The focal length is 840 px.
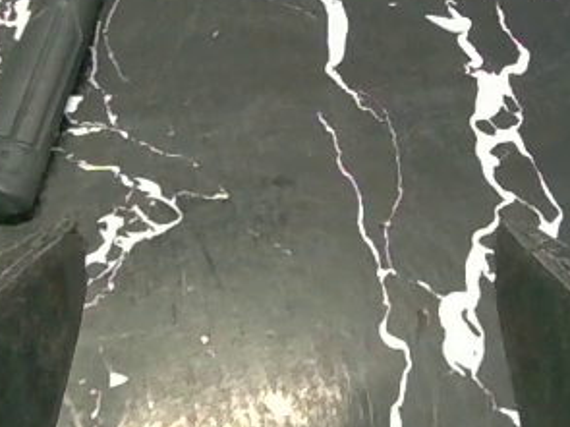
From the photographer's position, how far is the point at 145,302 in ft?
0.681

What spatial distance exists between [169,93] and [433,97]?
0.076 meters

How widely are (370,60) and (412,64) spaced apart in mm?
13

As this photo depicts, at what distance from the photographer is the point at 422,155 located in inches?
9.15

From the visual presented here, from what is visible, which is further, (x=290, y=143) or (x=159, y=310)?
(x=290, y=143)

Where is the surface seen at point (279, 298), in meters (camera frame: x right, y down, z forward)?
(-0.001, 0.021, 0.212)

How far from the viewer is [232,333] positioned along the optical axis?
0.207 meters

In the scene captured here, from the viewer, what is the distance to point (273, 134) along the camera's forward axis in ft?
0.751

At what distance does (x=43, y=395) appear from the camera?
0.425ft

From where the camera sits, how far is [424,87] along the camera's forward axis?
0.241 metres

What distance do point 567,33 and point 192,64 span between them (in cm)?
11.7

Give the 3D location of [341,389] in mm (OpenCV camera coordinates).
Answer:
(14, 42, 206)

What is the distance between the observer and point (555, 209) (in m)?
0.232

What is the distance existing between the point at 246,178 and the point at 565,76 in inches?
4.08

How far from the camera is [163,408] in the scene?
0.199 meters

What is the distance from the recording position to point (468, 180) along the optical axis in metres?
0.232

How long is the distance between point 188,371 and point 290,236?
0.140 ft

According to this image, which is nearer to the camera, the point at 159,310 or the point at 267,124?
the point at 159,310

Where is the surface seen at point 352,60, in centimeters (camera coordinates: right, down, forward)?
(2.0, -4.5, 24.1)

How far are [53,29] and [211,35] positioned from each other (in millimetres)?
45

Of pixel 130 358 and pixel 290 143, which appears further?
pixel 290 143
